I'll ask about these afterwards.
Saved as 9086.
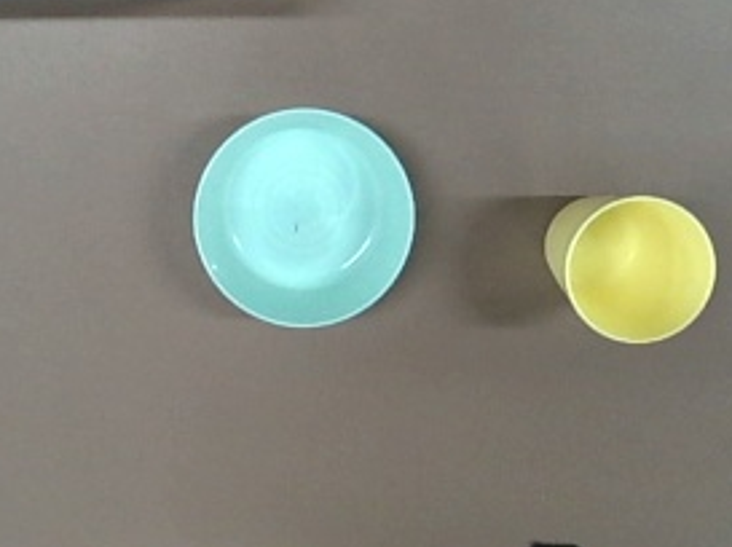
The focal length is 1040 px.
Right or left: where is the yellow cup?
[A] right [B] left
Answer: A
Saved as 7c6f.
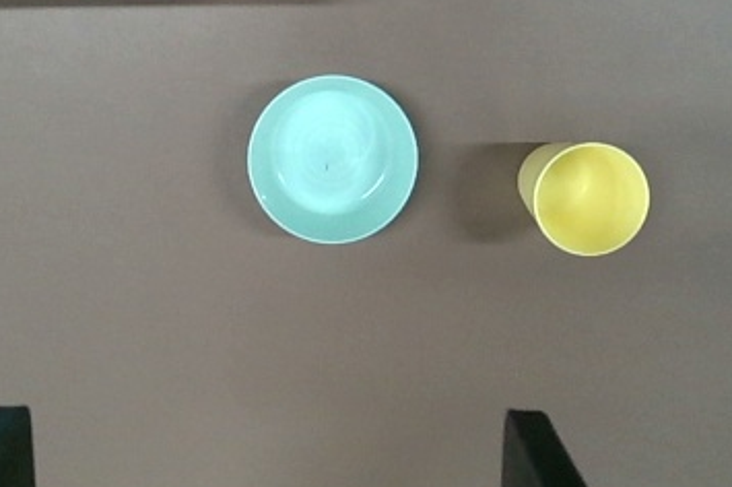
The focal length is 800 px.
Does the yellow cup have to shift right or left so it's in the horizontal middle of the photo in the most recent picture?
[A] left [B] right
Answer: A
